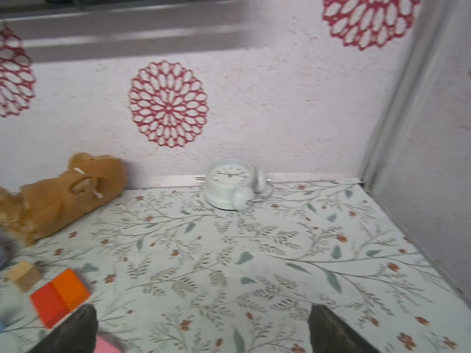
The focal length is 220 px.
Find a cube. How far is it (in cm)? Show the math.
Location: (23, 274)
Edge pixels: (15, 266), (33, 285)
Size in pixels = sqrt((33 - 15)^2 + (285 - 266)^2) = 26 px
Real size: about 3.9 cm
Depth = focal length * real size / size in pixels = 220 * 3.9 / 26 = 33.0 cm
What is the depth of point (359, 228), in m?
0.398
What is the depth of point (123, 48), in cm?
41.7
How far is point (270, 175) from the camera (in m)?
0.553
